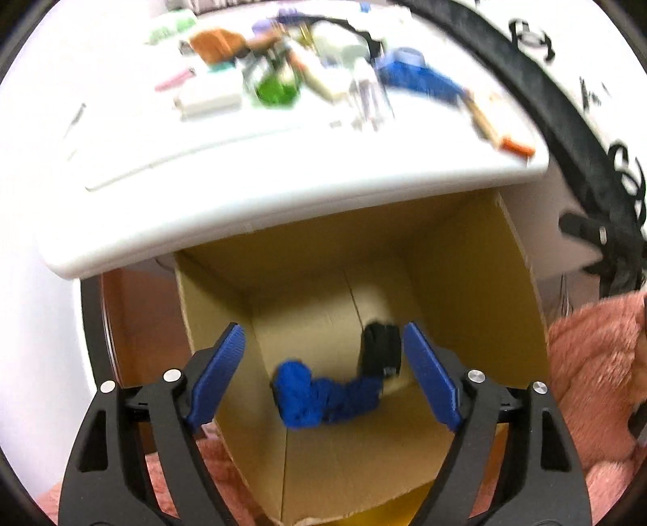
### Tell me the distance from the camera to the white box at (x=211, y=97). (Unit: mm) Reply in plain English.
Depth: 176 millimeters.

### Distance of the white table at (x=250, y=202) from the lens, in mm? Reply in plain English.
The depth is 153 millimeters.

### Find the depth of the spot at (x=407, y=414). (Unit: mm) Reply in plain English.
Estimated at 336 millimeters.

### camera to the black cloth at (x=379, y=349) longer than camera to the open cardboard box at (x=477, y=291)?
yes

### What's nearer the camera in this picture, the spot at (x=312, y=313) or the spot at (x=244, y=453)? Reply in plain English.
It's the spot at (x=244, y=453).

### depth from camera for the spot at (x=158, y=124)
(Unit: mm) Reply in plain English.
I'd estimate 165 millimeters.

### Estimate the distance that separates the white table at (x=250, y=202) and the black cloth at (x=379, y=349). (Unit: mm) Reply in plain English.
That's roughly 386 millimeters.

